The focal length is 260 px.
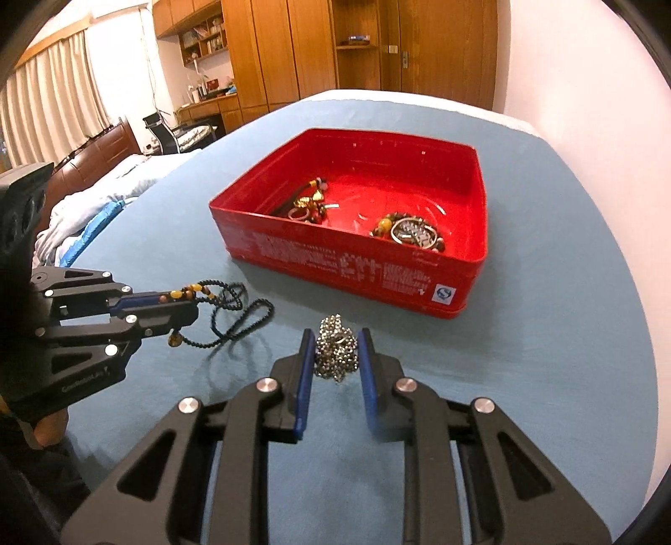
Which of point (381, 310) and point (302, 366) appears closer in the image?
point (302, 366)

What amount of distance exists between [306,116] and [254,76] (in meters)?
1.927

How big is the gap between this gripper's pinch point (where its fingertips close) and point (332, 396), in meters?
0.061

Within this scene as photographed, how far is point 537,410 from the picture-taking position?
0.132m

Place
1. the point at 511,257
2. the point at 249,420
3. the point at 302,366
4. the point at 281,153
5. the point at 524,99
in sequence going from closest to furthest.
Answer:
1. the point at 249,420
2. the point at 302,366
3. the point at 511,257
4. the point at 281,153
5. the point at 524,99

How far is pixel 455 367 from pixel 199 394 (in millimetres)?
199

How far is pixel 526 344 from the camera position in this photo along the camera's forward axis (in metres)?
0.172

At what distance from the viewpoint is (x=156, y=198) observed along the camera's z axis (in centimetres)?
41.3

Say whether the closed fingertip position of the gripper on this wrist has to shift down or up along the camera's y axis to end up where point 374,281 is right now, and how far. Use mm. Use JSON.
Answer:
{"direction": "up", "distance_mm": 30}

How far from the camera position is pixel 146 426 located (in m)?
0.142

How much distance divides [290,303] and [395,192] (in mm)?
209

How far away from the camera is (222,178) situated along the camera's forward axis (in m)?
0.414

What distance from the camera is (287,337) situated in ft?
0.655

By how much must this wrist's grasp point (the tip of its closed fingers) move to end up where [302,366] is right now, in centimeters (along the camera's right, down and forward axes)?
(-1.3, -0.5, -4.5)

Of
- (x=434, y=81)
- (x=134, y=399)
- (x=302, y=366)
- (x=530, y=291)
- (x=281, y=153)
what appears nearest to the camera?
(x=302, y=366)

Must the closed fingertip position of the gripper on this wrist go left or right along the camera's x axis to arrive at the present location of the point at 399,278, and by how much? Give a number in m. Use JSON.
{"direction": "right", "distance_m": 0.046}

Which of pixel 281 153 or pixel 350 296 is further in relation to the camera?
pixel 281 153

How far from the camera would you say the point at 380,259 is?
0.184 metres

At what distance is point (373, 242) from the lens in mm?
175

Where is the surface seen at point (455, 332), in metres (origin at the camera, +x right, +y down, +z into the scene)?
(0.096, 0.047, 0.190)

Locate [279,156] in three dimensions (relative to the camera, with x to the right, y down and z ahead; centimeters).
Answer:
(-7.5, -15.4, 30.7)

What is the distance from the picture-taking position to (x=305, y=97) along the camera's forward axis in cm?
184.6

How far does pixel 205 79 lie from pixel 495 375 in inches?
153.06

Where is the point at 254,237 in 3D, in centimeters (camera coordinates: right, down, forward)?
(-7.5, -3.4, 22.3)

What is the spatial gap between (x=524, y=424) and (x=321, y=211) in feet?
0.977

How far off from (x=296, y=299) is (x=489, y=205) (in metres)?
0.285

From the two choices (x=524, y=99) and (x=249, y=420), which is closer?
(x=249, y=420)
